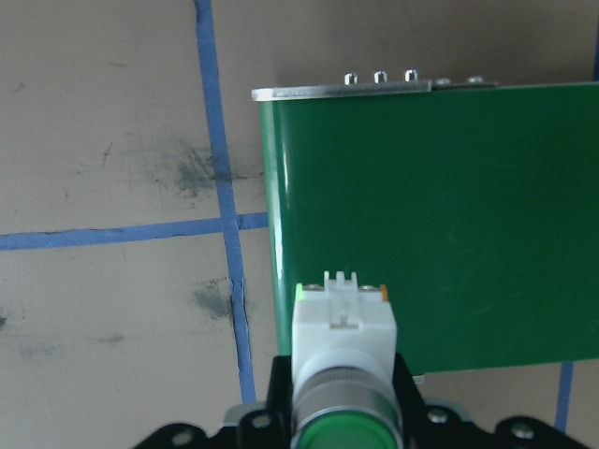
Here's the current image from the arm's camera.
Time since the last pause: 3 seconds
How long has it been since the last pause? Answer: It has been 3 seconds since the last pause.
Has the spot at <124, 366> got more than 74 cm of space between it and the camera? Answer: no
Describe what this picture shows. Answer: A black gripper holds a white part with a silver ring and a green round end above a green box-like object on a tan surface marked with blue tape.
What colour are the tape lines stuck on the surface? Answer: The tape lines are blue.
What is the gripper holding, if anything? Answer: It is holding a white part with a silver ring and a green round end.
